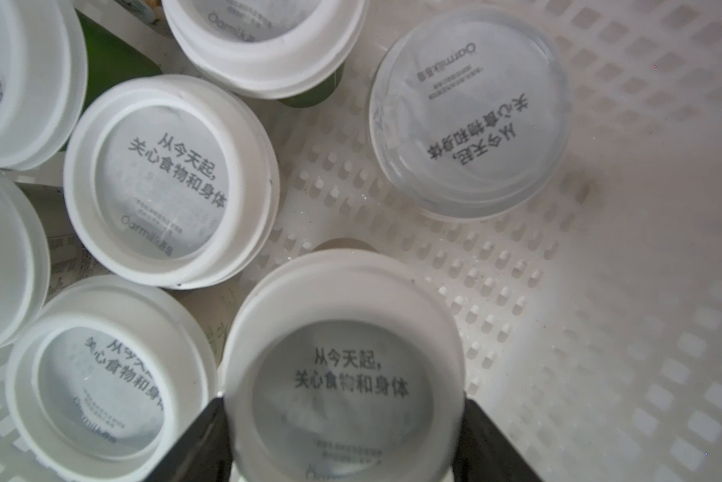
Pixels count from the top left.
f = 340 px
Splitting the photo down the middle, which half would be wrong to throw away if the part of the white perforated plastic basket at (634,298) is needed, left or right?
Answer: right
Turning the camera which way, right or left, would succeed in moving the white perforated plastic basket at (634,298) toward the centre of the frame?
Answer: right
